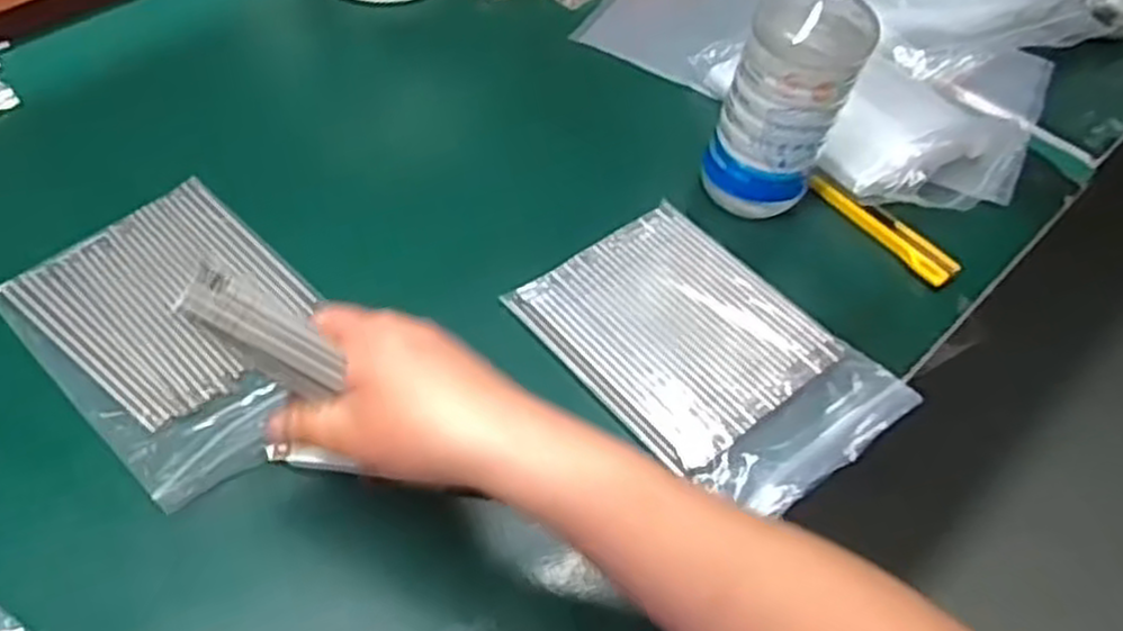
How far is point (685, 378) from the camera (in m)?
0.494
